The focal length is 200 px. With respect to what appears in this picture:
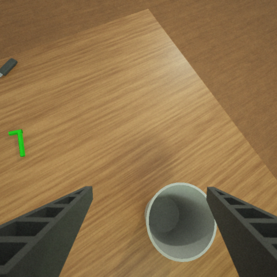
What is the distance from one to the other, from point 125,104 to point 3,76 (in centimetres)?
23.0

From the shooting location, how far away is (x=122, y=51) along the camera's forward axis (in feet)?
1.402

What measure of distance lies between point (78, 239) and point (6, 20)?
5.434 ft

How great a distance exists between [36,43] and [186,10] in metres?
1.211

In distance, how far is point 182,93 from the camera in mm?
414

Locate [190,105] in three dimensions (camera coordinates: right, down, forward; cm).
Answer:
(10.9, -6.9, 40.8)

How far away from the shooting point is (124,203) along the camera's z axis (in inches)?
13.25

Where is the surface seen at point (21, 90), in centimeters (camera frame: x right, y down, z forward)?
(-21.4, -8.8, 37.5)

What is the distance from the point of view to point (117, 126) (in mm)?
376

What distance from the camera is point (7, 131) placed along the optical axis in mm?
350

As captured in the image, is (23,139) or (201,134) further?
(201,134)

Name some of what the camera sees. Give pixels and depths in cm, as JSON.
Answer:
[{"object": "hex key", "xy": [19, 141], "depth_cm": 34.1}, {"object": "plug", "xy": [7, 67], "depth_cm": 37.6}, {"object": "cup", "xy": [180, 222], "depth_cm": 32.4}]

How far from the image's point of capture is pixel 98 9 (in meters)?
1.524

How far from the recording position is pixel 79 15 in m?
1.486

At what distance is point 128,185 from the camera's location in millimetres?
346

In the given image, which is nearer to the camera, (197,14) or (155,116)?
(155,116)

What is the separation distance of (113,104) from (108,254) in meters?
0.260

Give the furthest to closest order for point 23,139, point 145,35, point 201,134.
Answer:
point 145,35 → point 201,134 → point 23,139
